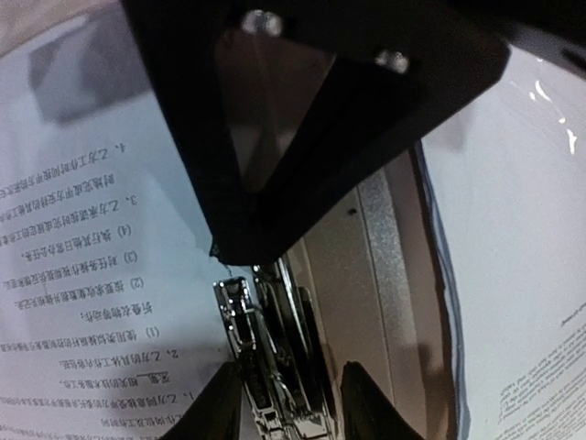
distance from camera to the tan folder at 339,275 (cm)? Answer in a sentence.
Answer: I'd say 10 cm.
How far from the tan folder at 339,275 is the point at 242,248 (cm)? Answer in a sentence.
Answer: That's roughly 3 cm.
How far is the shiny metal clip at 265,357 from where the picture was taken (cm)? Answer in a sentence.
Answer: That's 10 cm.
